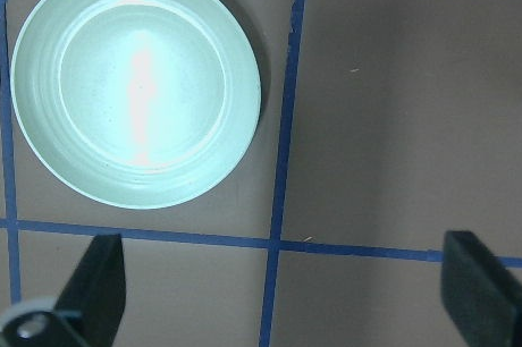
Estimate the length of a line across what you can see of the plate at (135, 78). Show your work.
Physical size ≈ 19.3 cm
Opposite edges: (11, 86), (259, 86)
Size in the image = 259 - 11 = 248 px
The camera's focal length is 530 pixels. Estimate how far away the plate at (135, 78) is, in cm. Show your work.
Distance from the camera = focal length × physical size / size in the image = 530 × 19.3 / 248 = 41.2 cm
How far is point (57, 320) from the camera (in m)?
0.10
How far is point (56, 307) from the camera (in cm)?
11.0
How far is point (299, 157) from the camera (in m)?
0.45
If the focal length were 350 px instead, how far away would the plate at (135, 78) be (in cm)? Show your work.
Distance from the camera = focal length × physical size / size in the image = 350 × 19.3 / 248 = 27.2 cm
